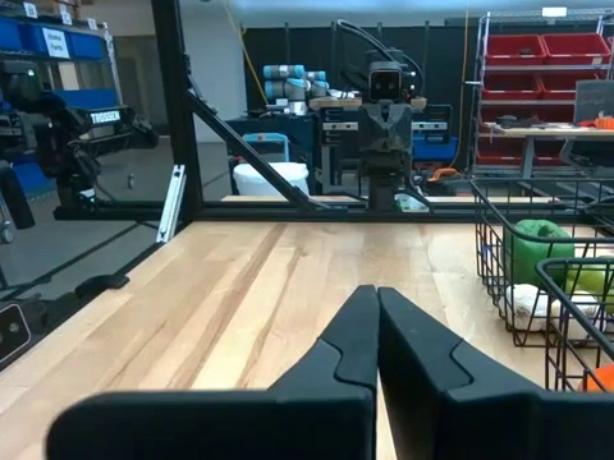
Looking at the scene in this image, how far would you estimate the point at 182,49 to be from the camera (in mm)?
717

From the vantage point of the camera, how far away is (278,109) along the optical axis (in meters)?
2.535

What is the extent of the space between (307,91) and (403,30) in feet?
4.908

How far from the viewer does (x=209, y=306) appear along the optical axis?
1.613 feet

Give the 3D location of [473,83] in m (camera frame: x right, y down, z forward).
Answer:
(1.384, -1.211, 3.324)

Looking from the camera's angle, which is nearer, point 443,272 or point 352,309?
point 352,309

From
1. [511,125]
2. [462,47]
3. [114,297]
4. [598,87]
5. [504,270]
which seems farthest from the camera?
[462,47]

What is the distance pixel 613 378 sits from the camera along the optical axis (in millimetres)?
232

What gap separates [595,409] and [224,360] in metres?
0.388

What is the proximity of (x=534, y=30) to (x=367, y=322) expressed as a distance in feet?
13.204

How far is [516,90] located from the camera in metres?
3.284

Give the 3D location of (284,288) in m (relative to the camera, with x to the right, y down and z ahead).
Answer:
(-0.027, 0.073, 0.527)

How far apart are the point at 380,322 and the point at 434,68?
12.302 feet

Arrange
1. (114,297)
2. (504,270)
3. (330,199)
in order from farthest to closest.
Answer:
1. (330,199)
2. (114,297)
3. (504,270)

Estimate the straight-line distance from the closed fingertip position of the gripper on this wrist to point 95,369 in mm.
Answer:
370

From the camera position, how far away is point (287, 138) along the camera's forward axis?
2.363 meters

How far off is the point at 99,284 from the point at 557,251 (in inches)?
22.00

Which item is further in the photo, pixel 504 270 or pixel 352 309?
pixel 504 270

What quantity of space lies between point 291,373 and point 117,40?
4643 millimetres

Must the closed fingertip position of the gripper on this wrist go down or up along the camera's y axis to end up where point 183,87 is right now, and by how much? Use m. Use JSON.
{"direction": "up", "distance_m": 0.263}

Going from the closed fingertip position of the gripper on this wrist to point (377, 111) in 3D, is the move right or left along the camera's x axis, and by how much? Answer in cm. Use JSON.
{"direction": "right", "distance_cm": 7.6}

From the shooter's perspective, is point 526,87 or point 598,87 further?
point 526,87

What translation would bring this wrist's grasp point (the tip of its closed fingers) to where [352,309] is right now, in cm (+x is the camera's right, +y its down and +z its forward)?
(-1.0, -0.2, -1.8)

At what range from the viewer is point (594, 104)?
8.973 ft

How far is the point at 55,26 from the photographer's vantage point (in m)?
3.521

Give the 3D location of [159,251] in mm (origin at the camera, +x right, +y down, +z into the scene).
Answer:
(-229, 33, 668)

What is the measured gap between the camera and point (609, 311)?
377 millimetres
